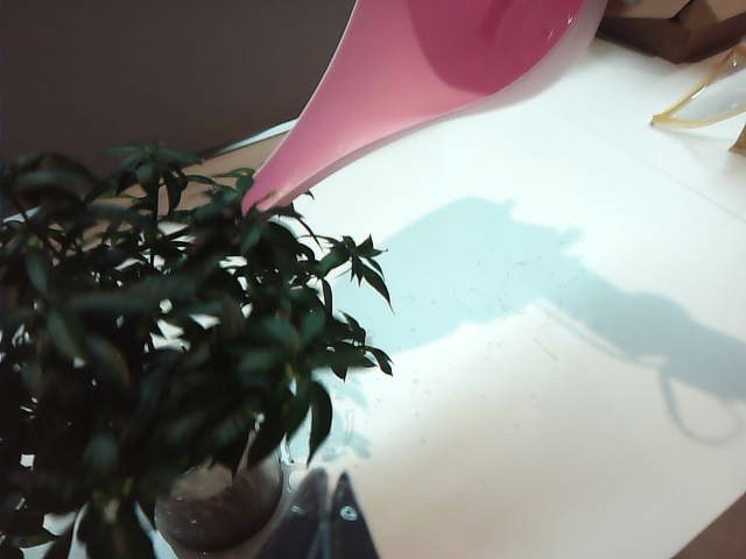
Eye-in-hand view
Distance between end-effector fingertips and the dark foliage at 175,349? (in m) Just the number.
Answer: 0.14
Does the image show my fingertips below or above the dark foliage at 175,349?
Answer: below
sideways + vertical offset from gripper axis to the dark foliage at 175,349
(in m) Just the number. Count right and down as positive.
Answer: -0.08, 0.05
